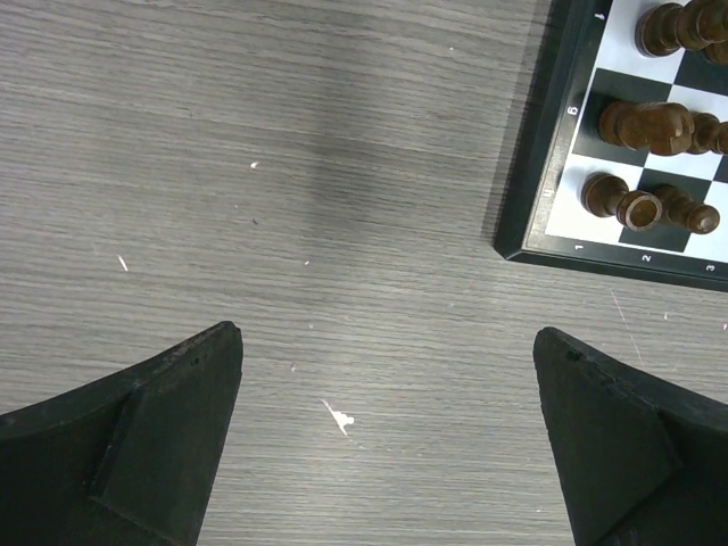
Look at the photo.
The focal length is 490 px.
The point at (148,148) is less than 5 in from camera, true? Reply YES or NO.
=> NO
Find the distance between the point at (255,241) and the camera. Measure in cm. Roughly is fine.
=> Approximately 21 cm.
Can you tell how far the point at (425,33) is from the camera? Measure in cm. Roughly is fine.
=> 18 cm.
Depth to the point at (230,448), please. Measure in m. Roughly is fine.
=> Looks like 0.24 m.
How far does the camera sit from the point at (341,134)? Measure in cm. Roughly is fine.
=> That's 19 cm.
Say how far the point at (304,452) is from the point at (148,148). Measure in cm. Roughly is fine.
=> About 16 cm, straight-line.
